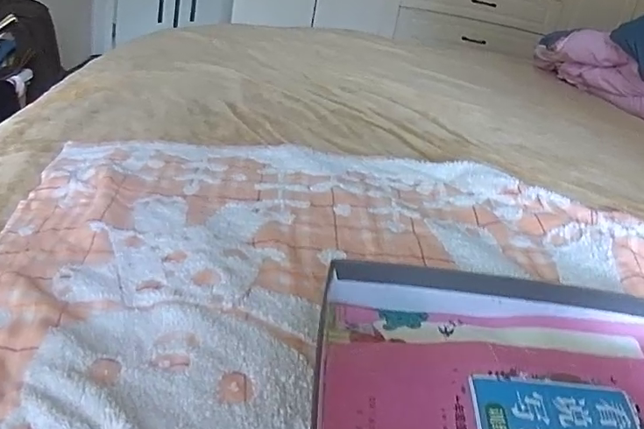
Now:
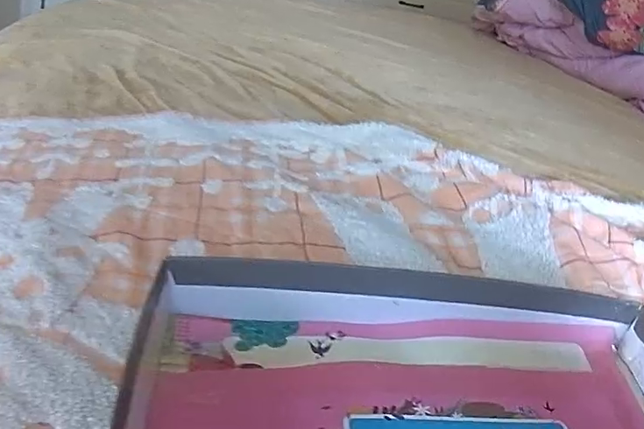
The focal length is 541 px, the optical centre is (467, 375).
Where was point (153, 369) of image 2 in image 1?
[327, 340]
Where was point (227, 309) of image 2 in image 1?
[375, 301]
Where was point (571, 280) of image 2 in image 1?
[629, 290]
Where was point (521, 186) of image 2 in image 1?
[589, 216]
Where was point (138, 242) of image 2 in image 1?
[292, 249]
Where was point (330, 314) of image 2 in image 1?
[451, 308]
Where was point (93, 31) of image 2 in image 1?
[190, 65]
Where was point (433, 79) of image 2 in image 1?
[505, 119]
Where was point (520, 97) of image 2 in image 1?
[582, 136]
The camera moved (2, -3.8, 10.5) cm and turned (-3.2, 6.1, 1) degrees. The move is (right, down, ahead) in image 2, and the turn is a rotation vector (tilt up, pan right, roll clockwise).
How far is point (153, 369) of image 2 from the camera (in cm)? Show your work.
Same point in image 1: (327, 340)
Lens distortion: too large to triangulate
Estimated depth ≈ 22.9 cm
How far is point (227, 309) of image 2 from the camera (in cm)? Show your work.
Same point in image 1: (375, 301)
Lens distortion: too large to triangulate
Estimated depth ≈ 27.1 cm
